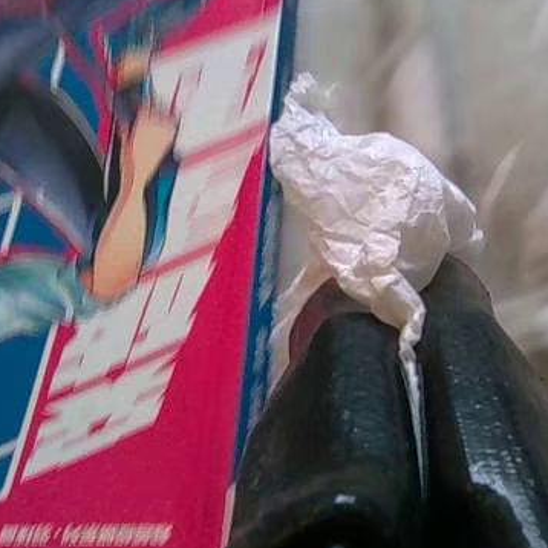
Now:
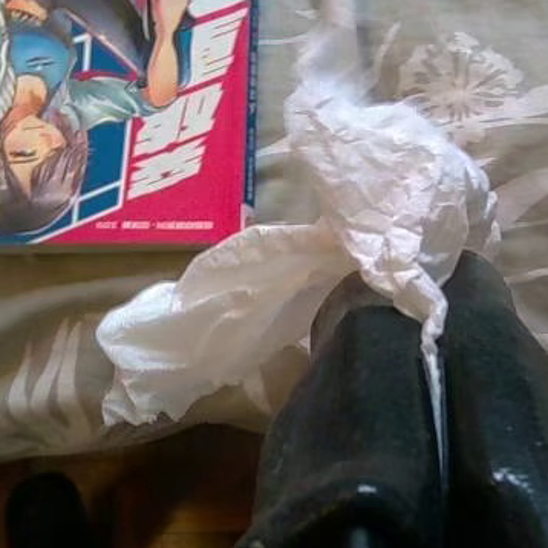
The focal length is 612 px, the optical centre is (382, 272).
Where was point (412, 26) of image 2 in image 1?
[539, 154]
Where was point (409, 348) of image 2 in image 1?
on the gripper
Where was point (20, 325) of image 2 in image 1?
out of view
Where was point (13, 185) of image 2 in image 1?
out of view
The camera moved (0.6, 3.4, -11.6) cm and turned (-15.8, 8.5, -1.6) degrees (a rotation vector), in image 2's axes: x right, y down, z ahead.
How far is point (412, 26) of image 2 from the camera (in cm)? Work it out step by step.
Match in image 1: (539, 154)
Lens distortion: small
Without the rotation = (539, 154) rotated by (15.8, -8.5, 1.6) degrees = (461, -26)
Disparity in y = -26 − 26 = -52 px
Pixels from centre = -26 − 272 = -298 px
Depth = (focal length × move down − pixels from centre × move ahead) / disparity = (612 × 3.4 − (-298) × (-11.6)) / (-52) = (2080.8 − 3456.8) / (-52) = -1376 / (-52) = 26.5 cm
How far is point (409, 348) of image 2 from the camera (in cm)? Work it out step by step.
Match in image 1: it moves with the camera, so can't triangulate
Depth ≈ 6.2 cm
